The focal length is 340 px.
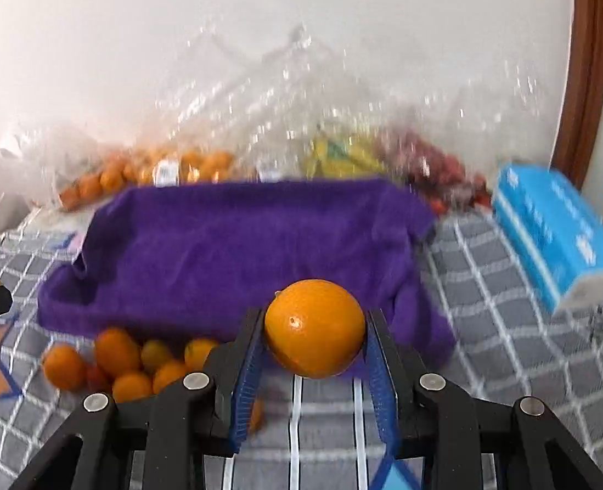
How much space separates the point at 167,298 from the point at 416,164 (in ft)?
1.021

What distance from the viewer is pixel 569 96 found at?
1.278 ft

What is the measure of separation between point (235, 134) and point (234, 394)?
413 millimetres

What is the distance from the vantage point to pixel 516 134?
436mm

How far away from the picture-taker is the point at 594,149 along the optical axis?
15.35 inches

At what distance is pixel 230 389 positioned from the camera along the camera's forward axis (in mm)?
74

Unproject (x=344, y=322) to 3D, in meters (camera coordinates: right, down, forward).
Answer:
(0.013, 0.024, 0.103)

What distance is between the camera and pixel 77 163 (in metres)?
0.396

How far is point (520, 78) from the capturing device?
0.399 meters

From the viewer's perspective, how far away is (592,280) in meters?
0.200

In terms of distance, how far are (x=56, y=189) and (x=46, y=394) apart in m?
0.281

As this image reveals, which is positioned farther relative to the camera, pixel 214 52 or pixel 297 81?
pixel 297 81

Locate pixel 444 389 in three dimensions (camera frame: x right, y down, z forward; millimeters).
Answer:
(34, 35, 71)

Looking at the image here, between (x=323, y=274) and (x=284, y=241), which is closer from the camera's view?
(x=323, y=274)

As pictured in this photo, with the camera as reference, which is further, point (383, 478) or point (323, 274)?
point (323, 274)

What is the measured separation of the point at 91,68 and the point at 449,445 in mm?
645

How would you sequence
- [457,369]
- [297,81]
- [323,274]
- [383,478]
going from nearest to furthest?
[383,478], [457,369], [323,274], [297,81]

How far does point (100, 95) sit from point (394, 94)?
48.2 centimetres

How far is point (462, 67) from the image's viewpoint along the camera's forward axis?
408 mm

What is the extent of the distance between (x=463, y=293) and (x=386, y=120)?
236mm

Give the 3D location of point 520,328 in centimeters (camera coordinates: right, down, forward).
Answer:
(17.5, 6.9, 22.5)

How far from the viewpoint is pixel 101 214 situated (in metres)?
0.351

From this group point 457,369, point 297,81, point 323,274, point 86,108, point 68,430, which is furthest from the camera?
point 86,108
